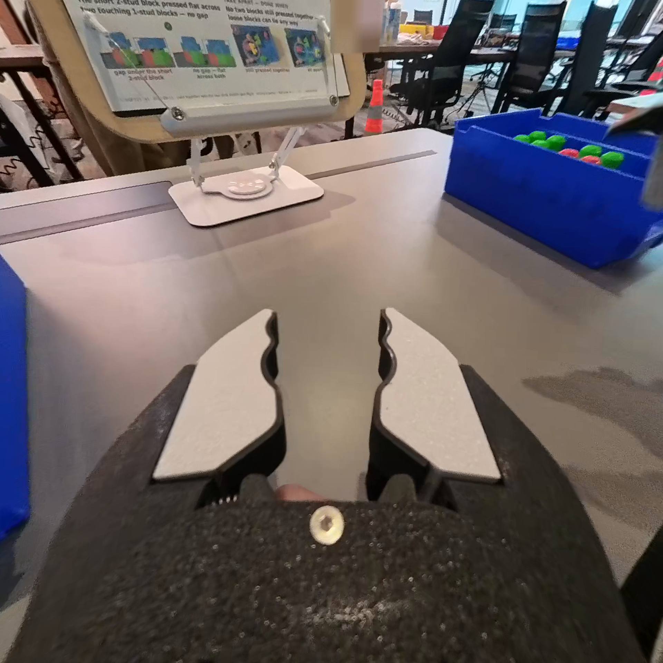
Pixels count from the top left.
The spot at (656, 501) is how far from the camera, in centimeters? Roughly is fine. 18 centimeters.
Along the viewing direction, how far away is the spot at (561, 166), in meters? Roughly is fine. Maybe 0.33 meters.
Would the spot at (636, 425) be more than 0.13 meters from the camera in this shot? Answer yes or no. yes
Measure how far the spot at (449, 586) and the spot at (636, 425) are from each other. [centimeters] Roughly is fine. They're about 28 centimeters apart.
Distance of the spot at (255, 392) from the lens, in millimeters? Approximately 81 millimeters.
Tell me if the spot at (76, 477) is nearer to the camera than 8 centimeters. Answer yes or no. no
